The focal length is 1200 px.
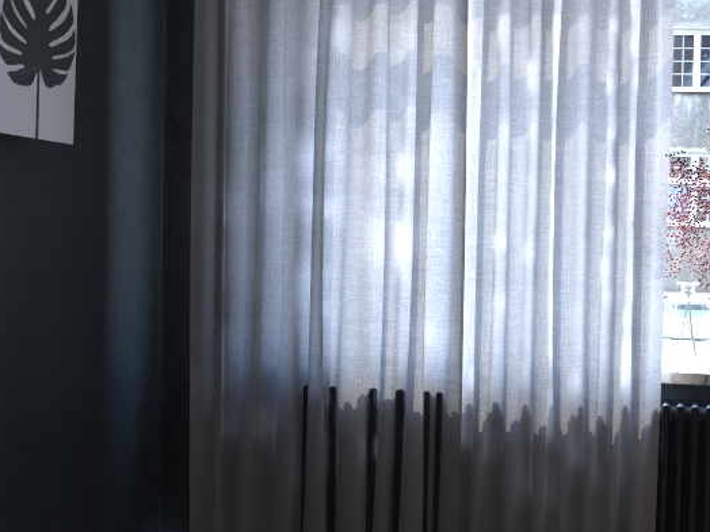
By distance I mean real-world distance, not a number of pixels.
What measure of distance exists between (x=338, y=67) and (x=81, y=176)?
2.95 ft

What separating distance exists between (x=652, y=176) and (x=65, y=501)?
6.85 feet

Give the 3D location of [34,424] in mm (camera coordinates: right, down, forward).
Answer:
(-936, 466, 3661)

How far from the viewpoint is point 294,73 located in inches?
159

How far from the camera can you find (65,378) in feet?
12.5

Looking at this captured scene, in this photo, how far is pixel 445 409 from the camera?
3959mm

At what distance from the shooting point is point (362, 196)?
4.00m

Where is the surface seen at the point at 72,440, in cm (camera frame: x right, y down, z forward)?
(-88, 55, 387)

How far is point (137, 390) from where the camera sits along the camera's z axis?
4277mm

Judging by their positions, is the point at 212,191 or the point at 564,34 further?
the point at 212,191

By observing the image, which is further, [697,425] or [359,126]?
[359,126]

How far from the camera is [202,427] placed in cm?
419

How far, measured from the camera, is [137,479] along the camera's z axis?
4302 mm

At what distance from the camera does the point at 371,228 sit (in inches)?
159

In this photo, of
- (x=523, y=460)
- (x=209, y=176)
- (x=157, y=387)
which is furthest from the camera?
(x=157, y=387)

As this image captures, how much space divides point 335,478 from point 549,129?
1.38m

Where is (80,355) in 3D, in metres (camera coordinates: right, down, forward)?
(-0.86, 0.28, 3.90)

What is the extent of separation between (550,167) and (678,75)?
67 centimetres

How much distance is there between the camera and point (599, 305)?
375cm

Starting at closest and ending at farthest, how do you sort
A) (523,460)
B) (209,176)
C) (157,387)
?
(523,460) → (209,176) → (157,387)

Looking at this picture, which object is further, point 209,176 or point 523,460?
point 209,176

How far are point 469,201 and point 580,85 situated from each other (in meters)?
0.51

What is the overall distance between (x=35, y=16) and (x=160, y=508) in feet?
6.22
